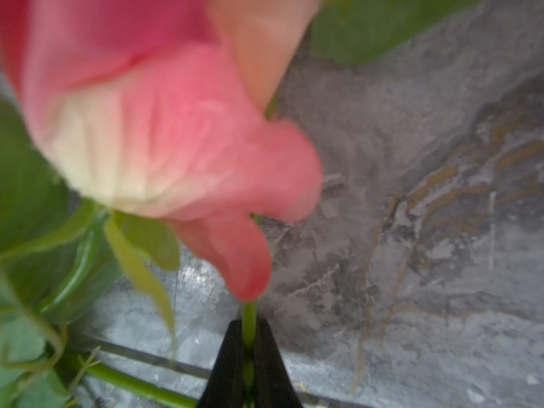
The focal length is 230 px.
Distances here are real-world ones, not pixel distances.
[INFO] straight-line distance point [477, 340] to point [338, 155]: 0.084 m
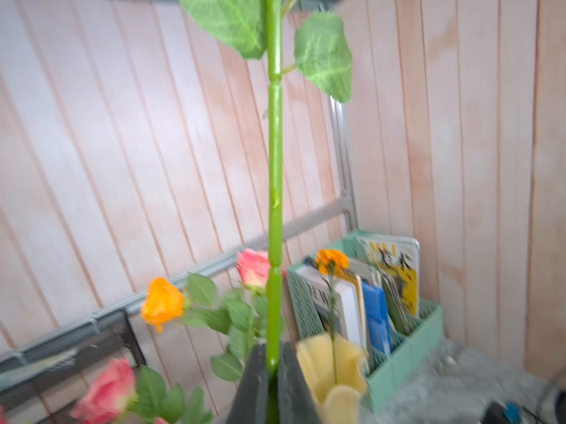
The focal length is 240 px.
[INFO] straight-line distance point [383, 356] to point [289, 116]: 0.658 m
